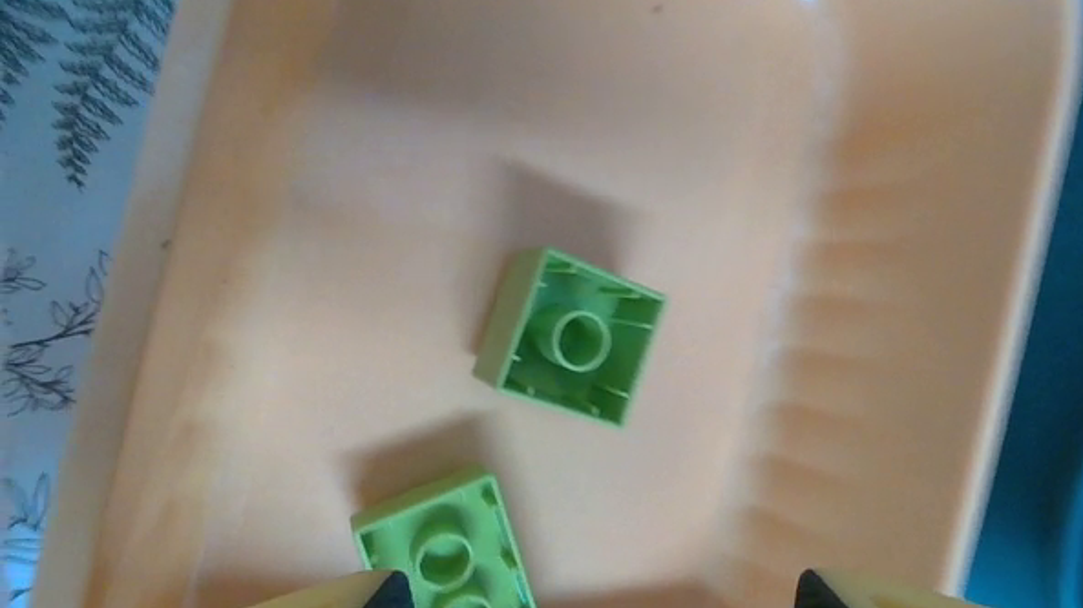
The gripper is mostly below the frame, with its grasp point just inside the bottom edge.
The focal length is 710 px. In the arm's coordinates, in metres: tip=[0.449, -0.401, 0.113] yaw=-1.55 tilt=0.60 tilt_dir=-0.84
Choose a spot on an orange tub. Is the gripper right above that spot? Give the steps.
Orange tub: pixel (879, 269)
Spot straight below the gripper: (447, 476)
Error right in the picture ≈ 0.109 m
Error up in the picture ≈ 0.046 m
Picture right, in the arm's axes = (cos(yaw), sin(yaw)) = (cos(-1.55), sin(-1.55)) = (0.021, -1.000)
Picture up, in the arm's axes = (-sin(yaw), cos(yaw)) = (1.000, 0.021)
Move = error right · picture right + error up · picture up = 0.109 · (0.021, -1.000) + 0.046 · (1.000, 0.021) = (0.048, -0.108) m
Goal = tip + move = (0.449, -0.401) + (0.048, -0.108) = (0.497, -0.509) m
Distance to move = √(0.048² + (-0.108)²) = 0.118 m
Lined up (within 0.02 m)? 0.118 ≥ 0.02, so no
